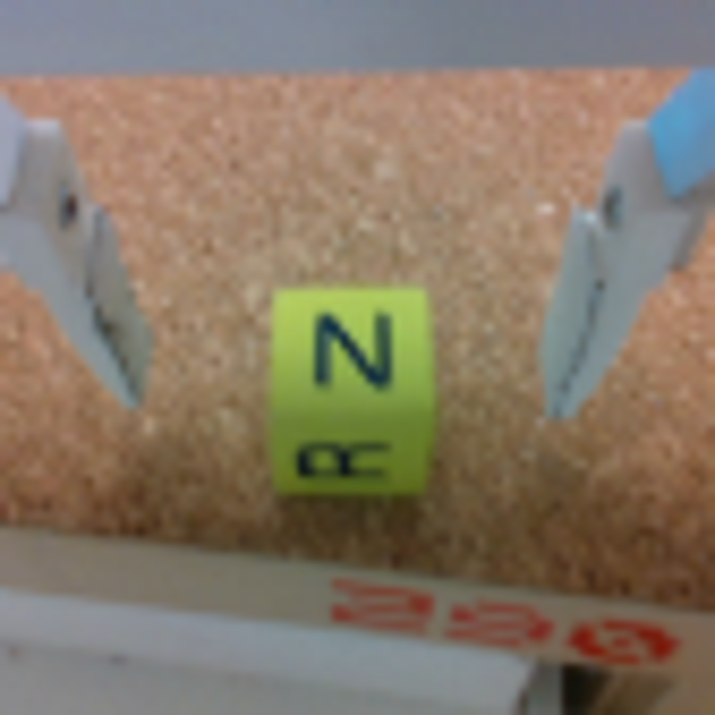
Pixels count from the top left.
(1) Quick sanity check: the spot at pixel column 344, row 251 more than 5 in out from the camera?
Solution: Yep
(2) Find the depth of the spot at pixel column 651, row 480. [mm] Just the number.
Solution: 204
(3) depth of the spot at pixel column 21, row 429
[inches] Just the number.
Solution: 8.3
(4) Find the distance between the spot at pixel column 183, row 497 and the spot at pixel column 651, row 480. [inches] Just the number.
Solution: 4.2
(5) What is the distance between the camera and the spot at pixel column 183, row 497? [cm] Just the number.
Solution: 20.2
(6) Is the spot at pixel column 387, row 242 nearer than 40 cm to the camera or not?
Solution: Yep
